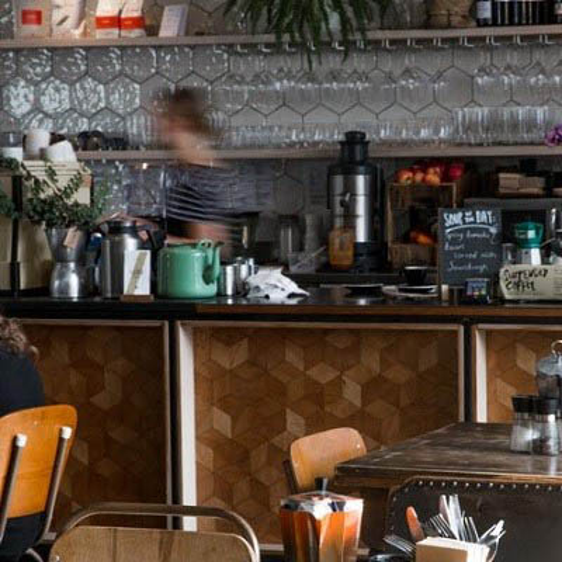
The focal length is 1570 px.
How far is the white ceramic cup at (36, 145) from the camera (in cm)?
611.3
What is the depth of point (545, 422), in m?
3.37
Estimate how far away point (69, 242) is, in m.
5.68
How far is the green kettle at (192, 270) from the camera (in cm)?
547.3
